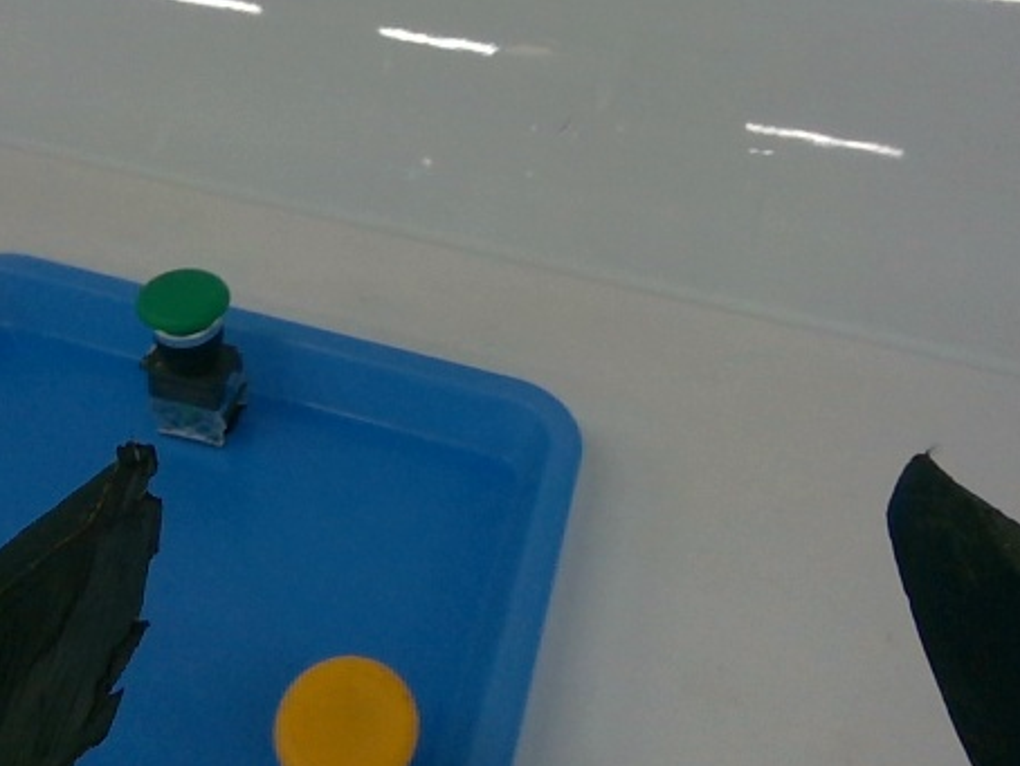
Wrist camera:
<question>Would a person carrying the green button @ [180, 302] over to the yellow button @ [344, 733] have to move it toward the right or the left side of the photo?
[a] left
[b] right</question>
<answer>b</answer>
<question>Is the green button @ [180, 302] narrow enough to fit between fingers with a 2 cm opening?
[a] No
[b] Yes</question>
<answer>a</answer>
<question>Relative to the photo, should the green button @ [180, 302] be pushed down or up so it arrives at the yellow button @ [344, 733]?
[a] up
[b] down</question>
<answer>b</answer>
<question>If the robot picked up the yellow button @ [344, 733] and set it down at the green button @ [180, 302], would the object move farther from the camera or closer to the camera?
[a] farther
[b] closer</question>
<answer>a</answer>
